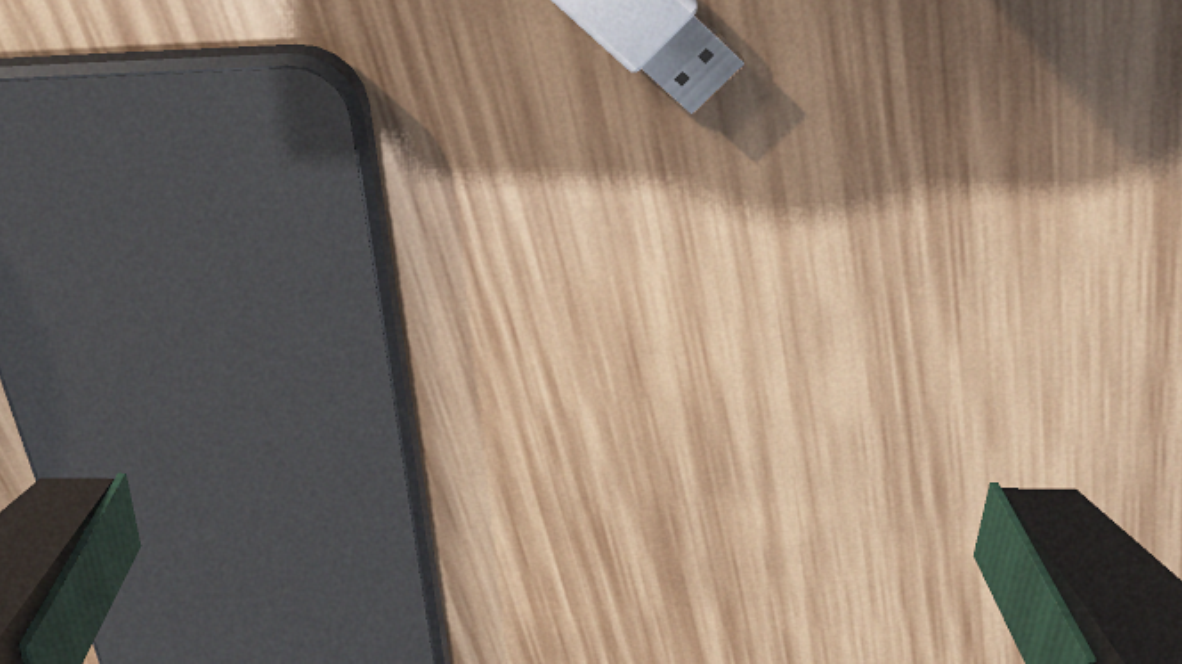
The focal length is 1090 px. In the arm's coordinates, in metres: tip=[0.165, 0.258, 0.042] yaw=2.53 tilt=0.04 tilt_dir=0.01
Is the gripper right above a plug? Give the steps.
Plug: pixel (627, 2)
Going straight down, the gripper lands at: (575, 135)
Offset right in the picture ≈ 0.007 m
Offset up in the picture ≈ 0.025 m
Picture right, in the arm's axes = (cos(yaw), sin(yaw)) = (cos(2.53), sin(2.53)) = (-0.819, 0.574)
Picture up, in the arm's axes = (-sin(yaw), cos(yaw)) = (-0.574, -0.819)
Move = offset right * picture right + offset up * picture up = 0.007 * (-0.819, 0.574) + 0.025 * (-0.574, -0.819) = (-0.020, -0.016) m
Goal = tip + move = (0.165, 0.258) + (-0.020, -0.016) = (0.145, 0.242) m
Distance to move = sqrt((-0.020)^2 + (-0.016)^2) = 0.026 m
Lined up (within 0.02 m)? 0.026 >= 0.02, so no
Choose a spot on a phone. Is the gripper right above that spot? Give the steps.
Phone: pixel (202, 337)
Going straight down, the gripper lands at: (575, 135)
Offset right in the picture ≈ -0.068 m
Offset up in the picture ≈ -0.038 m
Picture right, in the arm's axes = (cos(yaw), sin(yaw)) = (cos(2.53), sin(2.53)) = (-0.819, 0.574)
Picture up, in the arm's axes = (-sin(yaw), cos(yaw)) = (-0.574, -0.819)
Move = offset right * picture right + offset up * picture up = -0.068 * (-0.819, 0.574) + (-0.038) * (-0.574, -0.819) = (0.078, -0.008) m
Goal = tip + move = (0.165, 0.258) + (0.078, -0.008) = (0.243, 0.250) m
Distance to move = sqrt(0.078^2 + (-0.008)^2) = 0.078 m
Lined up (within 0.02 m)? 0.078 >= 0.02, so no
